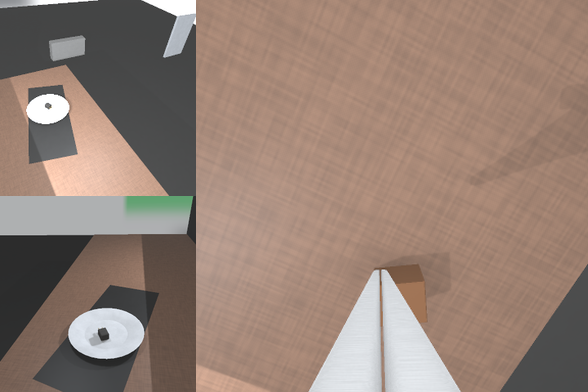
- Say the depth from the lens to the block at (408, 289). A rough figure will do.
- 0.18 metres
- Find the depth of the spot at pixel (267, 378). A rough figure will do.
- 0.22 metres
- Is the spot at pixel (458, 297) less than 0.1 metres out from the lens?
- no
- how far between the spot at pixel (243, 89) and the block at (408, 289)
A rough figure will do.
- 0.18 metres
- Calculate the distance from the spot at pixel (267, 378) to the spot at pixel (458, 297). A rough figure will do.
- 0.18 metres
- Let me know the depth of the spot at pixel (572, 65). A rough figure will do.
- 0.18 metres
